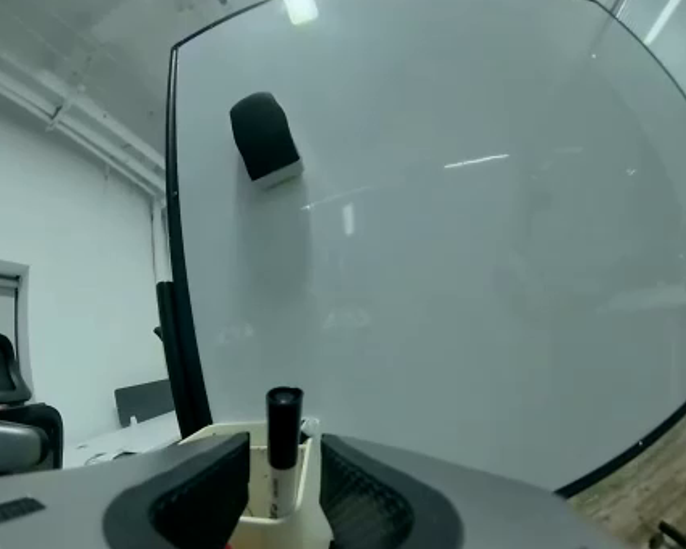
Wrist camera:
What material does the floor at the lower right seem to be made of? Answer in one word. Wood
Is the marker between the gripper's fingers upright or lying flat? Upright
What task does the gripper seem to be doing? Picking up or putting away a marker
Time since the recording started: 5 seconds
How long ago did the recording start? The recording started 5 seconds ago.
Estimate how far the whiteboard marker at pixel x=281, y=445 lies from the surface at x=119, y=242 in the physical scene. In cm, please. Straight line: 232.0 centimetres.
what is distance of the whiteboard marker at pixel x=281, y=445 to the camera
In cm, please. I'd say 8.7 centimetres.
